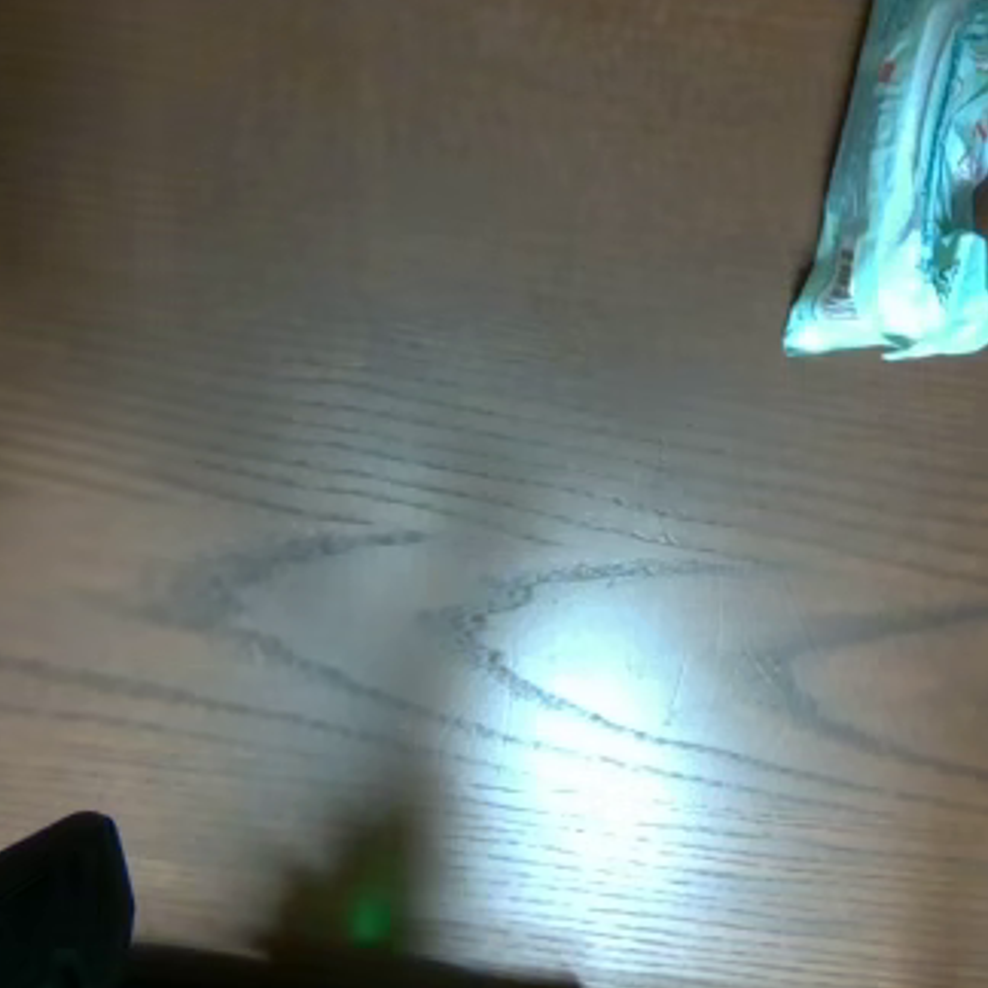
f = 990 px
**pointing line of jaws within 0.05 meters of the teal packet**
no

**What is the forward (approach-axis) distance from the jaw tips to the teal packet?**
roughly 0.203 meters

